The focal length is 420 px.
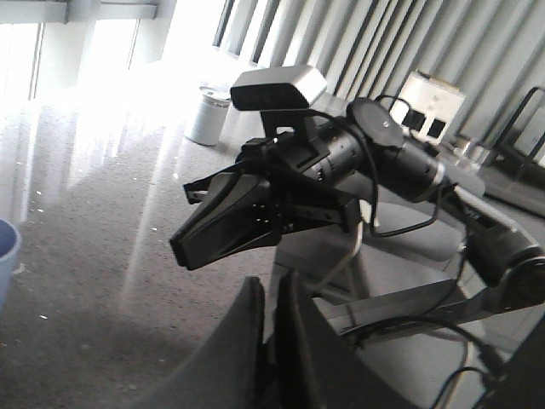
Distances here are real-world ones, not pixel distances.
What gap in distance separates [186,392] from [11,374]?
439mm

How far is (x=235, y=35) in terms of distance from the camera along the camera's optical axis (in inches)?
92.92

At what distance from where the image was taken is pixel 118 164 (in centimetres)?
81.5

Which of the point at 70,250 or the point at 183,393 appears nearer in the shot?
the point at 183,393

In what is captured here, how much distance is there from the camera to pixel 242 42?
2371 mm

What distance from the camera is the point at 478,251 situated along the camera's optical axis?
0.520m

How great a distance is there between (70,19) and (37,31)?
4.93 inches

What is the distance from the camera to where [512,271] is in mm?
490

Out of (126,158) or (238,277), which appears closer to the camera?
(238,277)

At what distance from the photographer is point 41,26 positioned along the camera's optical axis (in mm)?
1521

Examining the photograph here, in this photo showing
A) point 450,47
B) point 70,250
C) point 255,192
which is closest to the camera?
point 255,192

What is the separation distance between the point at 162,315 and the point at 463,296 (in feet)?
1.321

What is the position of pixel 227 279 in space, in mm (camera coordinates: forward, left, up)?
(645, 69, -142)

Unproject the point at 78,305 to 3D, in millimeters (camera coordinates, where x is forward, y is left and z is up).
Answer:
(501, 229, -139)

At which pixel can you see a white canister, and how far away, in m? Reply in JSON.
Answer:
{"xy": [207, 115], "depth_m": 1.022}

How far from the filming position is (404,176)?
45.1cm

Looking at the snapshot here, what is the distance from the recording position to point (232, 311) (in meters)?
0.090

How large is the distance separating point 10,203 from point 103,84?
628 millimetres
